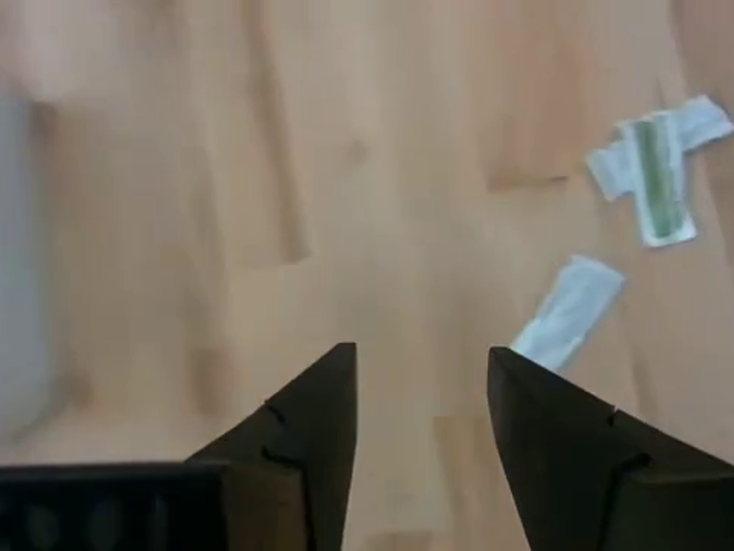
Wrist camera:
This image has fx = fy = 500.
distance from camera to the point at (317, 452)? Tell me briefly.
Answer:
The z-distance from the camera to the point at (317, 452) is 68 millimeters.
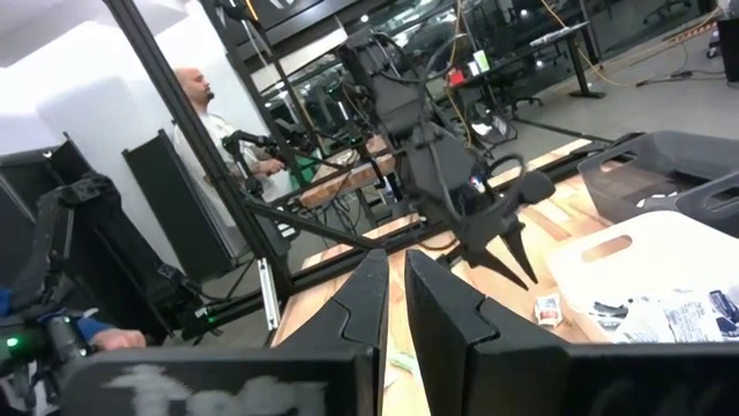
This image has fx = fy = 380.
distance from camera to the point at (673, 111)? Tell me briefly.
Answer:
The z-distance from the camera to the point at (673, 111) is 2786 millimeters.
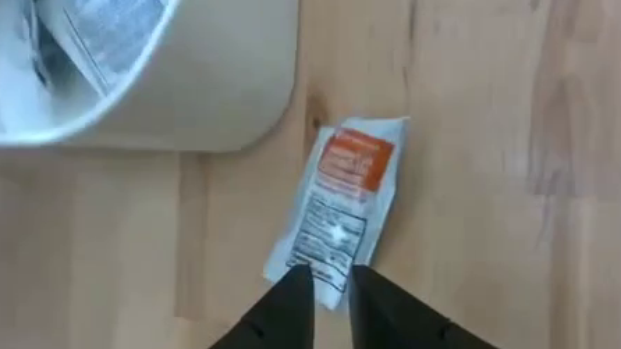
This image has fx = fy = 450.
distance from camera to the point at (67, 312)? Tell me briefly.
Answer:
The z-distance from the camera to the point at (67, 312) is 175 millimeters.
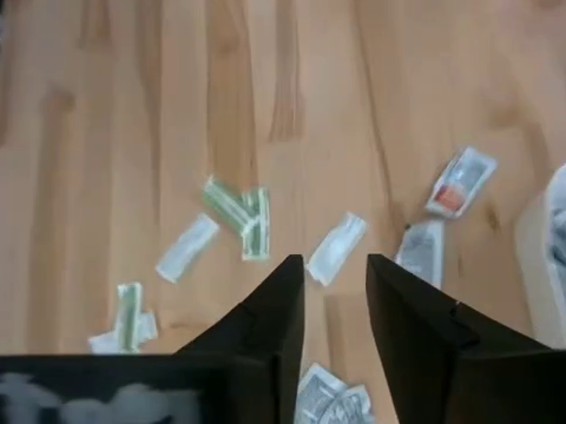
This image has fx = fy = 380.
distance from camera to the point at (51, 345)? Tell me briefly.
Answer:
The z-distance from the camera to the point at (51, 345) is 326 millimeters.
